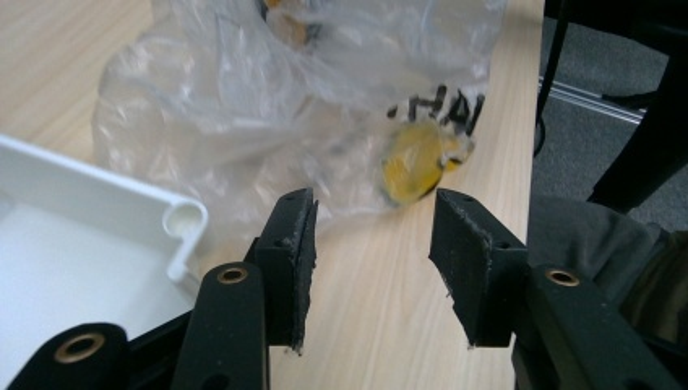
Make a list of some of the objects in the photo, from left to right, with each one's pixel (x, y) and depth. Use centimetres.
1. white plastic tray: [80, 242], 22.2 cm
2. yellow object: [419, 155], 24.9 cm

